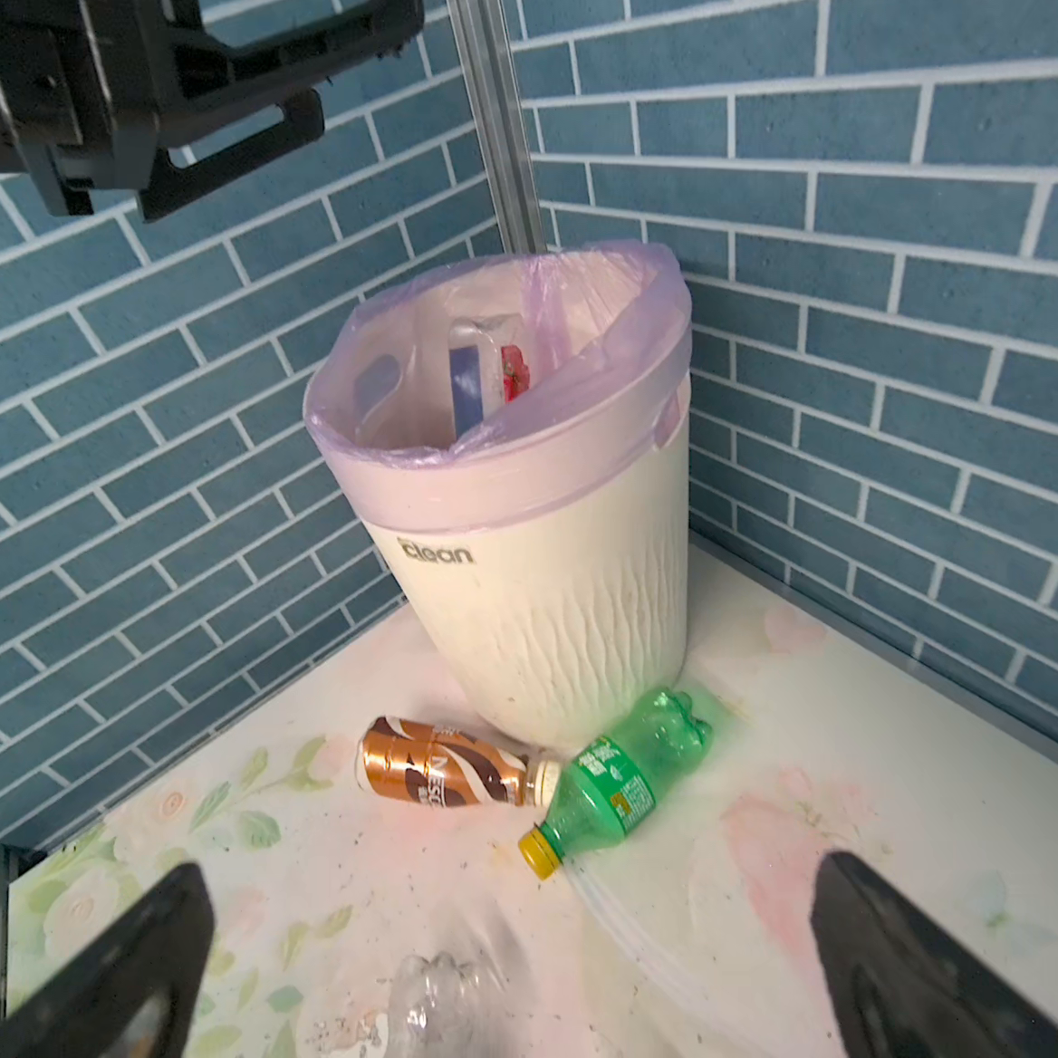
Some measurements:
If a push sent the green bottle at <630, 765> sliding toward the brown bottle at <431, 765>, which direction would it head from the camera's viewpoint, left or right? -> left
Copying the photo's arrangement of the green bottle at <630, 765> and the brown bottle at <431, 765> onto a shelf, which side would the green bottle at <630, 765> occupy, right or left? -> right
